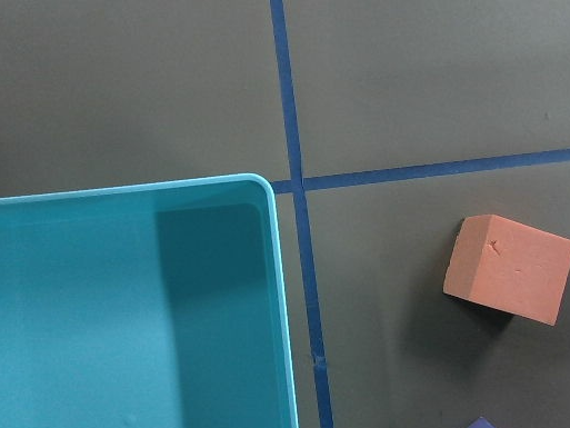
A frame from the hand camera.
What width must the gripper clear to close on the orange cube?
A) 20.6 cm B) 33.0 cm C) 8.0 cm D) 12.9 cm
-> C) 8.0 cm
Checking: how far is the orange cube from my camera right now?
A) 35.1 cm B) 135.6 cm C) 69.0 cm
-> A) 35.1 cm
